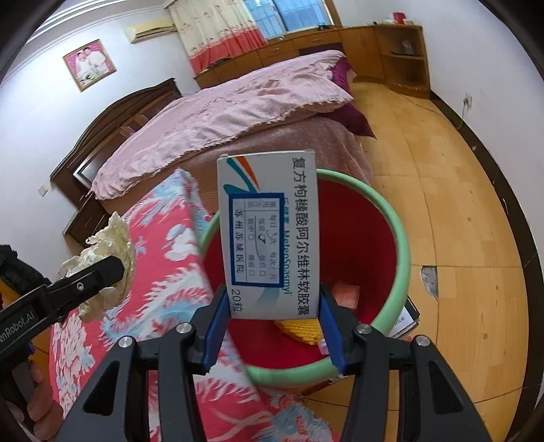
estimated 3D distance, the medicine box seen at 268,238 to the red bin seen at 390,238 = 139 mm
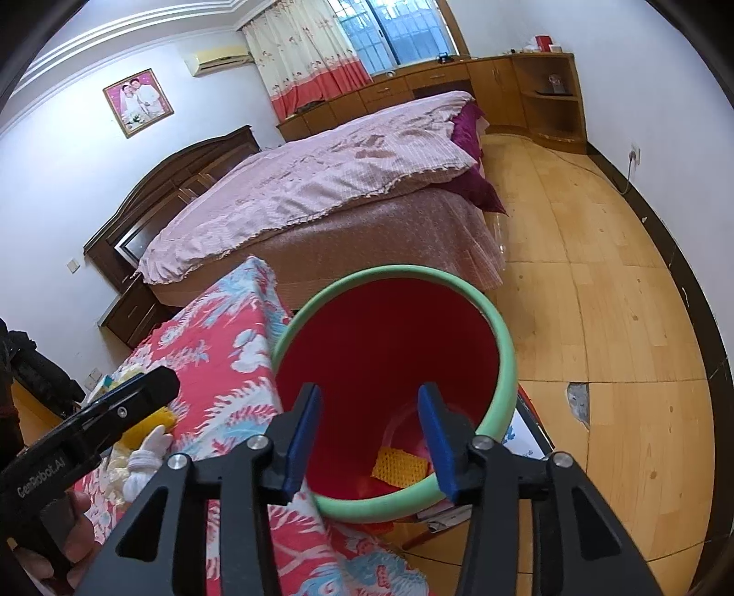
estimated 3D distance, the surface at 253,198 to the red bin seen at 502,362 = 1310 mm
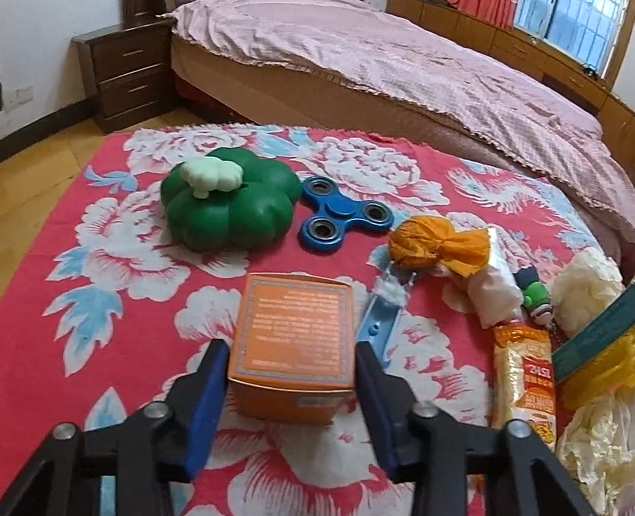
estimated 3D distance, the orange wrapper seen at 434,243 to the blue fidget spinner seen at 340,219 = 65 mm
